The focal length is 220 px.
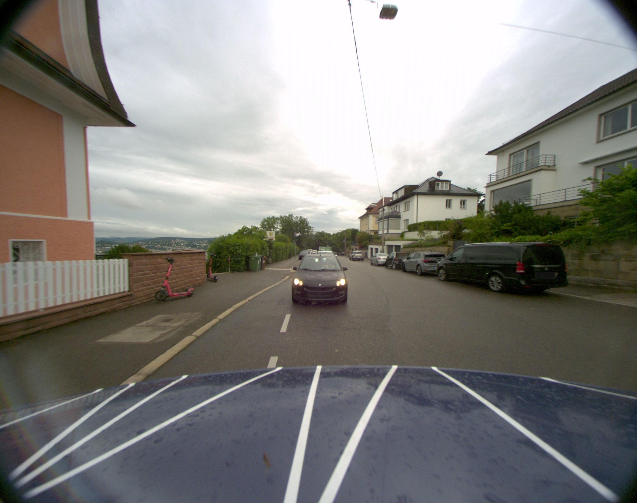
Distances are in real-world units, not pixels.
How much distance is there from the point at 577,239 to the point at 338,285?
435 inches

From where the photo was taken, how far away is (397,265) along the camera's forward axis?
752 inches

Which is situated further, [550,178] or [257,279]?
[550,178]

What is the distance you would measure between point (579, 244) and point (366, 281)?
909 centimetres

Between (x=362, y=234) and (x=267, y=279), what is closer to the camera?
(x=267, y=279)

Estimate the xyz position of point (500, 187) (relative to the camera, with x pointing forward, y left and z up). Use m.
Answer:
(19.43, -15.74, 5.77)

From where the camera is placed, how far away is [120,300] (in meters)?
5.38

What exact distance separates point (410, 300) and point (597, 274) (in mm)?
8190

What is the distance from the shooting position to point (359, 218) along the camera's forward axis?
7325cm

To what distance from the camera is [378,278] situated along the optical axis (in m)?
13.0

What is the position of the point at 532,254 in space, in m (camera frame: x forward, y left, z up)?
(7.63, -7.24, -0.03)

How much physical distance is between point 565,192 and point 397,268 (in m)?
12.2

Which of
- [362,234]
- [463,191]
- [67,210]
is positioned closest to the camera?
[67,210]

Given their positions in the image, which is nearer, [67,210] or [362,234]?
[67,210]

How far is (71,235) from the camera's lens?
19.9 ft

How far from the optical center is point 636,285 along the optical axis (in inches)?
308

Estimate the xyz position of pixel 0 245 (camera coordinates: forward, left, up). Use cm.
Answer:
(467, 667, 17)

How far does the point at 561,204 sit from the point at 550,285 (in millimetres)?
9529

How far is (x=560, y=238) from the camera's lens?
10.1 m

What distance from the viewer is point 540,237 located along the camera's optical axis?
12546mm

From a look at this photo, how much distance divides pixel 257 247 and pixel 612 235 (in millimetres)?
17470

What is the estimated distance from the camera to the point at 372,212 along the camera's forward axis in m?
61.8

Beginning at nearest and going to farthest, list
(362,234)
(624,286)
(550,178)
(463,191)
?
(624,286) → (550,178) → (463,191) → (362,234)
